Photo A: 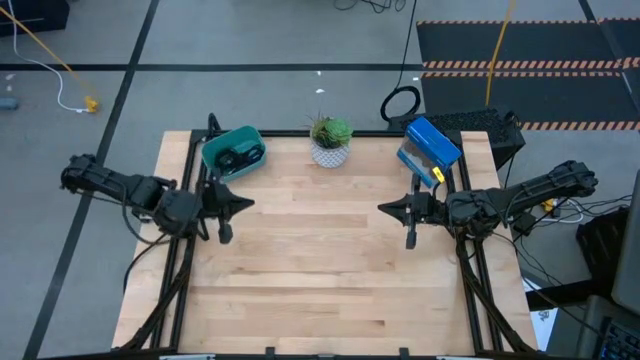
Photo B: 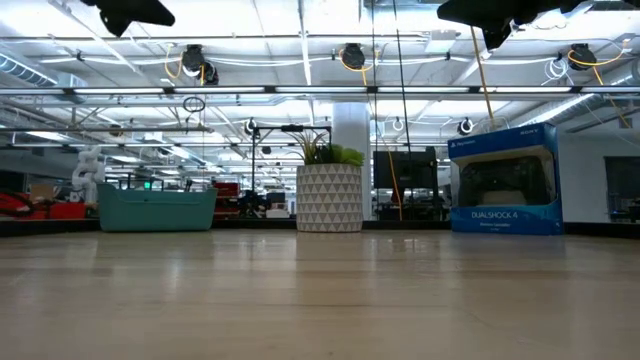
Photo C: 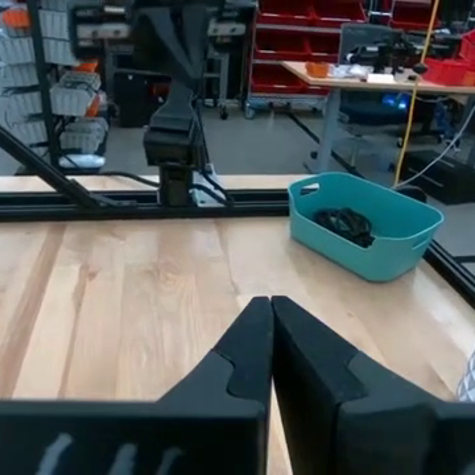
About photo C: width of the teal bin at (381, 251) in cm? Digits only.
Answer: 20.4
